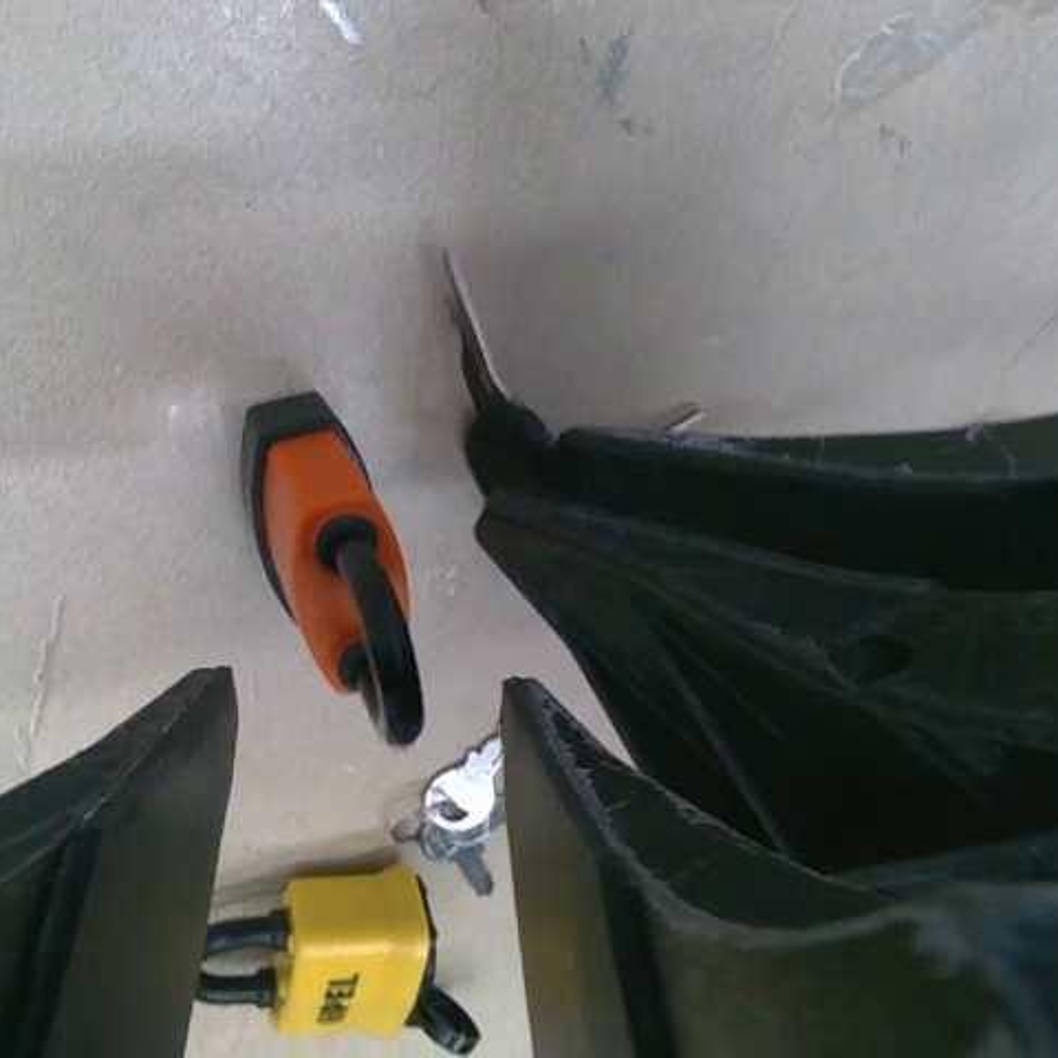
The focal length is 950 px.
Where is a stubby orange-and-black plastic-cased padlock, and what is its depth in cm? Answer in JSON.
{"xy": [320, 519], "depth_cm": 15.5}
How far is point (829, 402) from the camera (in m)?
0.233
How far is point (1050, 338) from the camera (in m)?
0.247
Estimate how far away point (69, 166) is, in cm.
15.5
